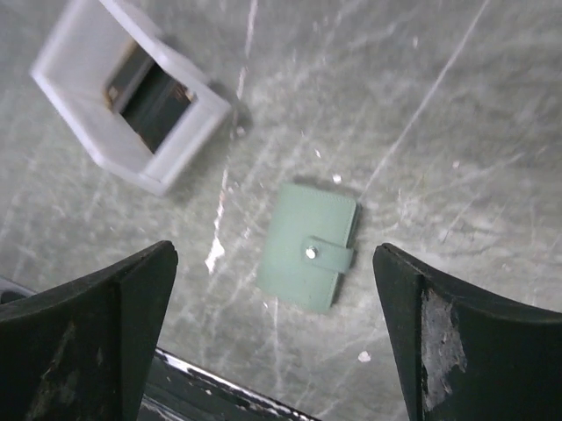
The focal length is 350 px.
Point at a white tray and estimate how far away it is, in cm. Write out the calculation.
Pixel: (189, 132)
Endpoints: (60, 17), (189, 162)
Size in pixels = sqrt((189 - 60)^2 + (162 - 17)^2) = 194 px
Real size: about 19.4 cm
Depth = focal length * real size / size in pixels = 350 * 19.4 / 194 = 35.0 cm
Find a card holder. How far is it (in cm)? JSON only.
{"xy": [310, 246], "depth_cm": 30.2}
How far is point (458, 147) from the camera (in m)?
0.273
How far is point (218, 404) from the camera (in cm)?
36.1
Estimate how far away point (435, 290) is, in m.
0.089
